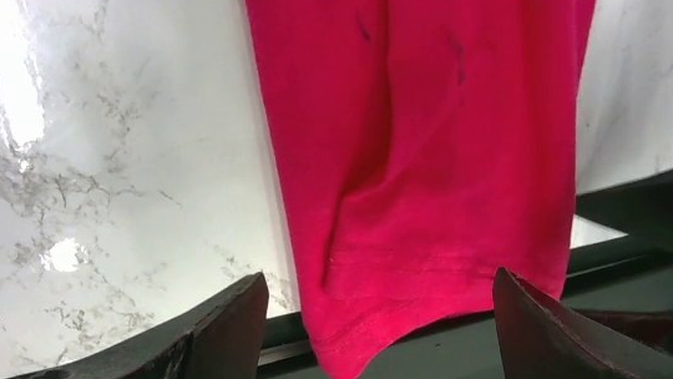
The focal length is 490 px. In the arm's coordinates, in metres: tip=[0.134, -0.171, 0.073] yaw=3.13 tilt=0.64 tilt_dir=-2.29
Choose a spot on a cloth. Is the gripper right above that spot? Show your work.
Cloth: pixel (420, 47)
Spot straight below the gripper: (314, 219)
Gap right in the image ≈ 0.048 m
Gap up in the image ≈ 0.065 m
Image right, in the arm's axes = (cos(yaw), sin(yaw)) = (cos(3.13), sin(3.13)) = (-1.000, 0.012)
Image up, in the arm's axes = (-sin(yaw), cos(yaw)) = (-0.012, -1.000)
Move = gap right × image right + gap up × image up = 0.048 × (-1.000, 0.012) + 0.065 × (-0.012, -1.000) = (-0.049, -0.064) m
Target = tip + move = (0.134, -0.171) + (-0.049, -0.064) = (0.085, -0.235) m
Distance to move = √((-0.049)² + (-0.064)²) = 0.081 m
Lined up (within 0.02 m)? 0.081 ≥ 0.02, so no
